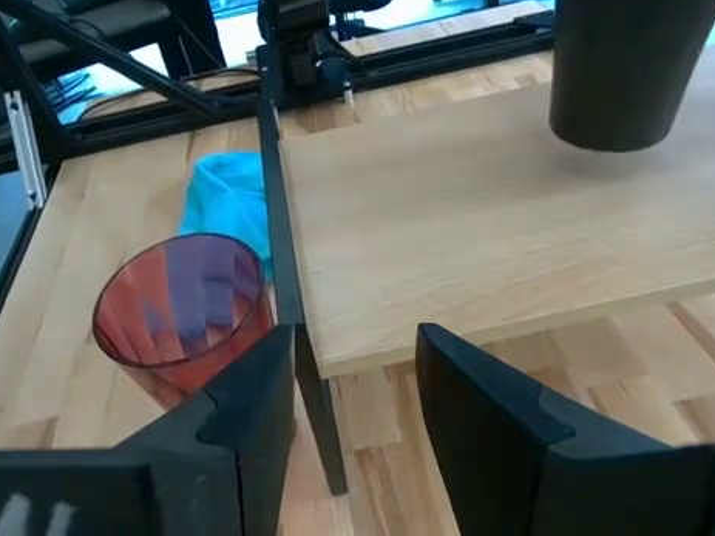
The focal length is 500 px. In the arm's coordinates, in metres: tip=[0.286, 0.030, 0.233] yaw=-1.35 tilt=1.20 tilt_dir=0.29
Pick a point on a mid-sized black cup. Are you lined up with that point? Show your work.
Mid-sized black cup: at (632, 23)
Going straight down, the gripper lands at: (394, 522)
Error right in the picture: about 0.128 m
Error up in the picture: about 0.157 m
Picture right, in the arm's axes = (cos(yaw), sin(yaw)) = (cos(-1.35), sin(-1.35)) = (0.219, -0.976)
Picture up, in the arm's axes = (-sin(yaw), cos(yaw)) = (0.976, 0.219)
Move = error right * picture right + error up * picture up = 0.128 * (0.219, -0.976) + 0.157 * (0.976, 0.219) = (0.181, -0.091) m
New position = tip + move = (0.286, 0.030) + (0.181, -0.091) = (0.467, -0.061) m
Distance to move = sqrt(0.181^2 + (-0.091)^2) = 0.203 m
Lined up (within 0.02 m)? 0.203 >= 0.02, so no
